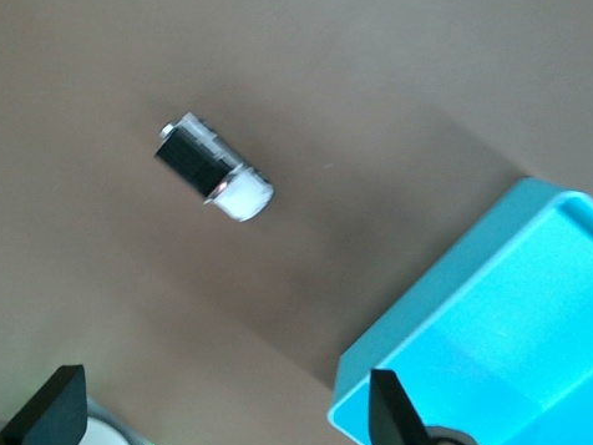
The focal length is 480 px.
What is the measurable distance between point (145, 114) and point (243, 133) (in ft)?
0.367

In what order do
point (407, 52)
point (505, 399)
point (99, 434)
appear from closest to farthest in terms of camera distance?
1. point (407, 52)
2. point (505, 399)
3. point (99, 434)

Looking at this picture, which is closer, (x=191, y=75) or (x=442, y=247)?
(x=191, y=75)

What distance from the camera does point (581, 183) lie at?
504mm

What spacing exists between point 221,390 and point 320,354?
0.142 meters

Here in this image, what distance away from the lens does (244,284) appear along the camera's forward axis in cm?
57.1

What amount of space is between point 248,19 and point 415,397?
47.4 cm

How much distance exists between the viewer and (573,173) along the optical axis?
50.1 cm

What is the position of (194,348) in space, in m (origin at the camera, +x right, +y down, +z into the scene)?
(-0.128, 0.158, 0.606)

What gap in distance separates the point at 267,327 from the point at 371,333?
0.124 meters

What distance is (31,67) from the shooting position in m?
0.510

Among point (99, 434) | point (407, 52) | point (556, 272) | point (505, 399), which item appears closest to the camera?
point (407, 52)

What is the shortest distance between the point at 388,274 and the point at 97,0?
1.415ft

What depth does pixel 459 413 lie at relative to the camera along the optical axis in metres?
0.600

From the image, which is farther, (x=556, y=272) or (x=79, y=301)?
(x=79, y=301)

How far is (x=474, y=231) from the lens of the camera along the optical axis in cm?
51.4

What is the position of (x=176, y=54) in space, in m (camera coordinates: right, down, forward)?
(-0.127, -0.177, 0.494)

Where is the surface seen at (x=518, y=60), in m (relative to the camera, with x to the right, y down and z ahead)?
(0.214, -0.156, 0.471)

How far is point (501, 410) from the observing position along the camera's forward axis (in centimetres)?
59.4

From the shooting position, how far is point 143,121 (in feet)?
1.704

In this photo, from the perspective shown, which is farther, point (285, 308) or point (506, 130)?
point (285, 308)

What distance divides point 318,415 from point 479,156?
370mm

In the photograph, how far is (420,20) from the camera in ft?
1.528
